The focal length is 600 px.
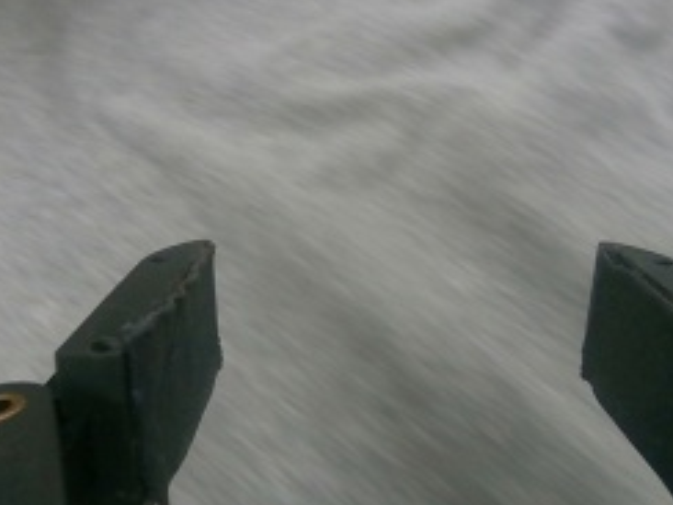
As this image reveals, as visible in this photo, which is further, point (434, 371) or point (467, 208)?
point (467, 208)

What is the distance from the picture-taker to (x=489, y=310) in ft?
0.480

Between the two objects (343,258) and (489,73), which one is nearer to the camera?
(343,258)

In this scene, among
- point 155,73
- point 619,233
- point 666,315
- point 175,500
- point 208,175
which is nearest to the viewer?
point 666,315

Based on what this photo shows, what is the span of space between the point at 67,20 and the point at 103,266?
0.115 m

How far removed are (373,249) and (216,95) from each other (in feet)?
0.259

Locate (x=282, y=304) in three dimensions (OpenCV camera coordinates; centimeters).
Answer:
(-1.3, 1.3, 15.1)

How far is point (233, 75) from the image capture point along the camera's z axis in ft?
0.652

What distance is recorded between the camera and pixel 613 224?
15.7 centimetres

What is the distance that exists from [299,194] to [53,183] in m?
0.074

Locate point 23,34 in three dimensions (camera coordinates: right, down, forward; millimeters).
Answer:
(-115, -80, 219)

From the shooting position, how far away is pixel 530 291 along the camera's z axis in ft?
0.486

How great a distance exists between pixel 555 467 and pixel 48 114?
7.09 inches

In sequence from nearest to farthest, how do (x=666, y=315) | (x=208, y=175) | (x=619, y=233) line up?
1. (x=666, y=315)
2. (x=619, y=233)
3. (x=208, y=175)

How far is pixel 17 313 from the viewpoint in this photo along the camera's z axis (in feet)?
0.508

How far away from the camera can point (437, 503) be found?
0.408 ft

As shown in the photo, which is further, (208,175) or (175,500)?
(208,175)

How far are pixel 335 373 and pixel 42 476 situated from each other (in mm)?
89

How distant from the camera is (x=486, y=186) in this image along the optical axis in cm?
16.6

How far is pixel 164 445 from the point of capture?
76 millimetres

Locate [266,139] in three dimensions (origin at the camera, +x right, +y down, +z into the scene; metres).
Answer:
(-0.021, -0.034, 0.182)

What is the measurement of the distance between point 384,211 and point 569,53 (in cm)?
8.9

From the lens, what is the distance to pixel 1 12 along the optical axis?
0.227 m
